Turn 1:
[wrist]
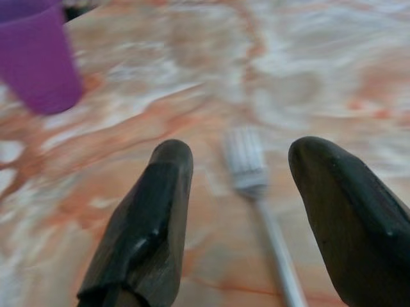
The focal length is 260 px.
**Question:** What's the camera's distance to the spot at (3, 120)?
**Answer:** 22.7 centimeters

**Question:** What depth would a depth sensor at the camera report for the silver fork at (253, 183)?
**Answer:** 16.1 centimeters

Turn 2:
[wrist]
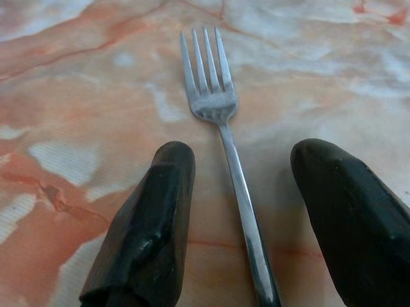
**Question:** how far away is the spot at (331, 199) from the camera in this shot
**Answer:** 7.2 centimeters

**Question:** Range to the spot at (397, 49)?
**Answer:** 15.0 centimeters

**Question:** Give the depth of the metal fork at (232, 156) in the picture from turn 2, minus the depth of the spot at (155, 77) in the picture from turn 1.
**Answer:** -15.5 centimeters

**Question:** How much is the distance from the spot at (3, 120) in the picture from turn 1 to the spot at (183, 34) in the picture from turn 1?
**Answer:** 21.9 centimeters

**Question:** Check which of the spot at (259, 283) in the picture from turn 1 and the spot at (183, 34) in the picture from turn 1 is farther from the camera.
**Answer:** the spot at (183, 34) in the picture from turn 1

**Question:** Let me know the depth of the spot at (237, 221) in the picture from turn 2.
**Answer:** 9.6 centimeters

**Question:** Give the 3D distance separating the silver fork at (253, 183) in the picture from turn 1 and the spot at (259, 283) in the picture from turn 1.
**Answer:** 5.7 centimeters

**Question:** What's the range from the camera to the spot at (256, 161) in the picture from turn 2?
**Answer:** 10.8 centimeters

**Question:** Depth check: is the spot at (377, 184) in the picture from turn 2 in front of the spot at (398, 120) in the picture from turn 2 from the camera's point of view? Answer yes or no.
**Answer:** yes

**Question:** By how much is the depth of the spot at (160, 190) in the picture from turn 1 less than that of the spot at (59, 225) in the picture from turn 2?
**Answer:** 3.3 centimeters

